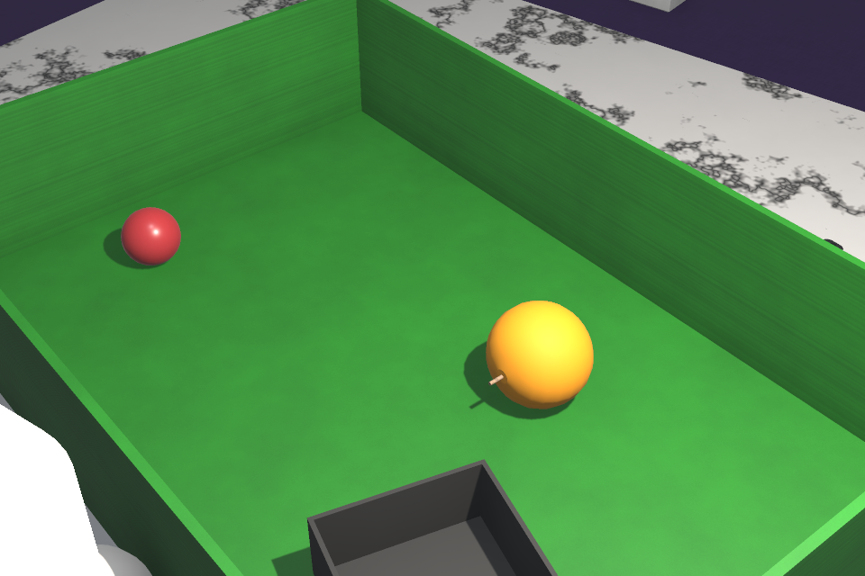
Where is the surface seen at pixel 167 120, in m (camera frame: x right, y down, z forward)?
(-0.206, -0.130, 0.912)

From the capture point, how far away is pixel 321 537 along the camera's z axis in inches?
24.09

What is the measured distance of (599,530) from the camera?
26.53 inches

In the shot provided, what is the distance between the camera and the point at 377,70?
99.3 cm

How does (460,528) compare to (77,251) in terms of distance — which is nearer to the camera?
(460,528)

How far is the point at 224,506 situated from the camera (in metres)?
0.689

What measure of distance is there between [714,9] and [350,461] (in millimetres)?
2600

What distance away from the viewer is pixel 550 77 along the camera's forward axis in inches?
42.98

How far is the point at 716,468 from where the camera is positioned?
2.330 feet

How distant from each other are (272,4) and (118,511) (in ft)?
2.350

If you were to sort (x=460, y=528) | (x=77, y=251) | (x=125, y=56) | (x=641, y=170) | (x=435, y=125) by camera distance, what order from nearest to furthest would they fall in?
(x=460, y=528)
(x=641, y=170)
(x=77, y=251)
(x=435, y=125)
(x=125, y=56)

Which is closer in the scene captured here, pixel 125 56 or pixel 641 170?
pixel 641 170

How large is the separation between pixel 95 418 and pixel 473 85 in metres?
0.430

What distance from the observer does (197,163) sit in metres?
0.952

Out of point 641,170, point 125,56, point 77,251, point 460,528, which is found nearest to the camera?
point 460,528

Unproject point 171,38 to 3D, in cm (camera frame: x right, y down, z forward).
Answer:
(-25.7, -24.6, 115.8)

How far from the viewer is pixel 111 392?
764mm

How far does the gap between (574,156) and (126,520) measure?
0.401m

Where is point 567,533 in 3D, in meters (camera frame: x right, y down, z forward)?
(0.077, 0.140, 0.672)

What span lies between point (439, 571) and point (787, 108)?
0.596 metres

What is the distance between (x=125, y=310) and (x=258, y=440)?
166 mm

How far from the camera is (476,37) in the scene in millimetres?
1156

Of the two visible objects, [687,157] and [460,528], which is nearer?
[460,528]
